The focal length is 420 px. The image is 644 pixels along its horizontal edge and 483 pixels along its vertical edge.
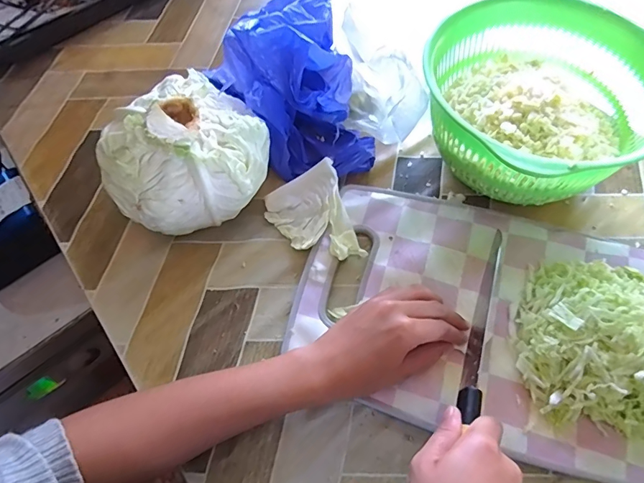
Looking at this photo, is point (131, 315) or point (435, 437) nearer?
point (435, 437)

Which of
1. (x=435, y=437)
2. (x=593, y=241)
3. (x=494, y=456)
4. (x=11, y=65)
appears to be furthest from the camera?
(x=11, y=65)

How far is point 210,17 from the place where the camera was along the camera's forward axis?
61.8 cm

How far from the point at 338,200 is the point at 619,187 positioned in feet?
1.007

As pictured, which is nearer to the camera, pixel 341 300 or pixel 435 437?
pixel 435 437

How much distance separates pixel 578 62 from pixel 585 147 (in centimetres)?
12.5

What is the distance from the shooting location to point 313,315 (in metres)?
0.389

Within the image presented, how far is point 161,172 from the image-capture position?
0.376 m

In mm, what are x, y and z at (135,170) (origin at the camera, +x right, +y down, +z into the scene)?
(-167, -63, 378)

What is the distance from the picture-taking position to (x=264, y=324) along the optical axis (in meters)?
0.398

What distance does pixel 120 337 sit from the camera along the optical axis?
39.2 cm

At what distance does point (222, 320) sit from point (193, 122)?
0.603 feet

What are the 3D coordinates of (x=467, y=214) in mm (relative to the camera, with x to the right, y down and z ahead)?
(150, -28, 434)

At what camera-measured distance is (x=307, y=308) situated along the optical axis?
39.2 cm

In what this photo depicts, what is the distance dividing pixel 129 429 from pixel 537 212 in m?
0.422

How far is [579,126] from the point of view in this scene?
38.9 centimetres

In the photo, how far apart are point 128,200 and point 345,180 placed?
8.72 inches

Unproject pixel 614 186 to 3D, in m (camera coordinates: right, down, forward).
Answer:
(0.317, -0.060, 0.459)

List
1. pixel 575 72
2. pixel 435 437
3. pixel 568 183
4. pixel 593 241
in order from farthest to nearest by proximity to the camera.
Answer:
pixel 575 72 > pixel 593 241 > pixel 568 183 > pixel 435 437

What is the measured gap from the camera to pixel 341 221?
42.3 cm

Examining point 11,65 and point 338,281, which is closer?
point 338,281

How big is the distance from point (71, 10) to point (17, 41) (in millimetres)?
83

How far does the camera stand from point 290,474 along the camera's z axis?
340 mm
